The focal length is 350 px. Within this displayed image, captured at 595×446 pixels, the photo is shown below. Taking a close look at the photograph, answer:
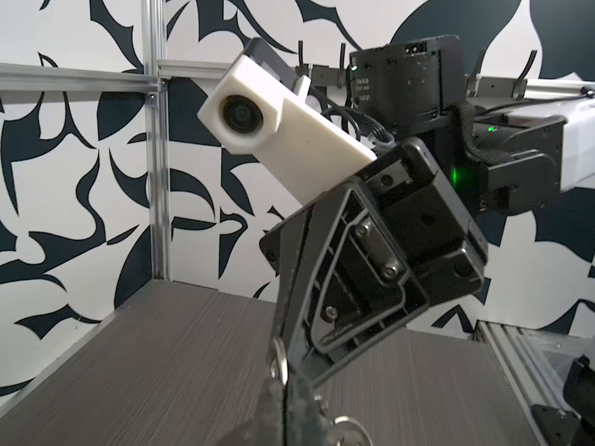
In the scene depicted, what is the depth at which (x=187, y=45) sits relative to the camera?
0.704 meters

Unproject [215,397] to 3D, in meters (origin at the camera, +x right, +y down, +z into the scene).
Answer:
(-0.121, 0.239, 0.526)

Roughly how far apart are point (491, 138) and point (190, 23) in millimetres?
656

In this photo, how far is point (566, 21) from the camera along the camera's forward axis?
1.914 feet

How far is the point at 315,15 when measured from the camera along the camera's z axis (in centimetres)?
64.6

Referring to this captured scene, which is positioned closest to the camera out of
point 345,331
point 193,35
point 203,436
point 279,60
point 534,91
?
point 345,331

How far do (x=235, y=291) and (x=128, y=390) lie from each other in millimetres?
364

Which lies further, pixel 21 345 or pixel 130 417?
pixel 21 345

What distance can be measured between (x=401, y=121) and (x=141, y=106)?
2.194 ft

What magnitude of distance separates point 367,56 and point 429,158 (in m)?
0.091

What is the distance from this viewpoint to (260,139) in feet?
0.533

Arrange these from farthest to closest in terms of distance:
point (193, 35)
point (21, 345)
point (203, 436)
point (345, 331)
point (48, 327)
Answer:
1. point (193, 35)
2. point (48, 327)
3. point (21, 345)
4. point (203, 436)
5. point (345, 331)

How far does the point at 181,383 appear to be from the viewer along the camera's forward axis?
1.785 ft

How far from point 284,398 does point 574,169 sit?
0.926 ft

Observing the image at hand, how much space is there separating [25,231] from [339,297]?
0.542 metres

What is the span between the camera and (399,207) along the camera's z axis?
16.0 centimetres

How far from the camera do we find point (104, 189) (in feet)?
2.151

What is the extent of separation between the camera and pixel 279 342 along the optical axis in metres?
0.121

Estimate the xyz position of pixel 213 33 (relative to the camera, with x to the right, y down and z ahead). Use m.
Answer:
(-0.172, -0.366, 0.688)

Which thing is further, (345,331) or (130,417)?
(130,417)

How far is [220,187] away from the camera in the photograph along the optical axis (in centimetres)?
78.9

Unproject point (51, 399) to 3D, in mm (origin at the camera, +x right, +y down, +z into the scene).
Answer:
(-349, 232, 495)

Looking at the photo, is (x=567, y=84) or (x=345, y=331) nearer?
(x=345, y=331)
